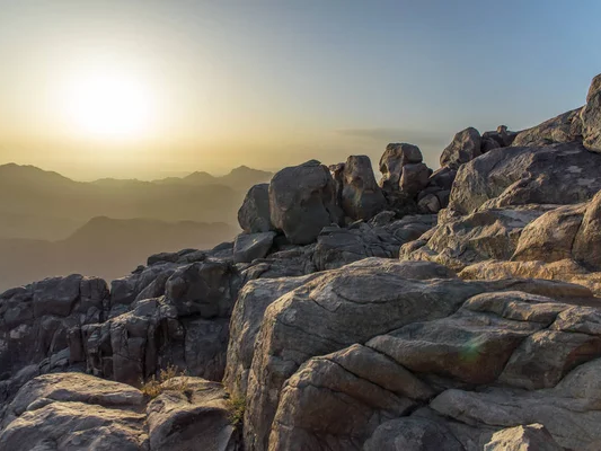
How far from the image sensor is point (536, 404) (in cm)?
820

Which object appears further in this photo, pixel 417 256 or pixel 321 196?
pixel 321 196

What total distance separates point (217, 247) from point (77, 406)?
4258 cm

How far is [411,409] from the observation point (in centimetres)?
917

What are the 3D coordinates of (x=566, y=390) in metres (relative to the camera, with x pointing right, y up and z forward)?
(5.06, -3.15, 8.27)

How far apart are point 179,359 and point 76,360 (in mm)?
10197

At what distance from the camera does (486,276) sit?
15.7 metres

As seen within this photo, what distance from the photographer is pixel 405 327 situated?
1041 cm

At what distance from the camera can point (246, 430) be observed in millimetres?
11446

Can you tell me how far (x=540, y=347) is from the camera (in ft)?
28.7

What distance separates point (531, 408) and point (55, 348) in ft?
134

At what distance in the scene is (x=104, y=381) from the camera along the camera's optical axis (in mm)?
15505

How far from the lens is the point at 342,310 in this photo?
11.3 metres

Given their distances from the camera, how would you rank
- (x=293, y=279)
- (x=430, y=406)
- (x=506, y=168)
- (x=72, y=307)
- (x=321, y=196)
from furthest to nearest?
(x=321, y=196) > (x=72, y=307) > (x=506, y=168) > (x=293, y=279) > (x=430, y=406)

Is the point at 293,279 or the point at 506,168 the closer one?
the point at 293,279

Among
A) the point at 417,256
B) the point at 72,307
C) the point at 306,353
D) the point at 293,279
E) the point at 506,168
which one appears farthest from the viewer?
the point at 72,307

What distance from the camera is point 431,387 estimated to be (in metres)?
9.36

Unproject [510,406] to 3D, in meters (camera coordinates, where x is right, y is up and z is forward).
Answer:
(4.01, -3.46, 8.29)

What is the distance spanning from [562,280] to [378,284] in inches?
245

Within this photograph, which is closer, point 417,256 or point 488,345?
point 488,345

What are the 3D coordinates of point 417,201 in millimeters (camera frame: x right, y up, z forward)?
(14442, 2987, 53154)

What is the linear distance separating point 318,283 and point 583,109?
2145cm

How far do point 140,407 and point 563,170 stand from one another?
74.6 feet
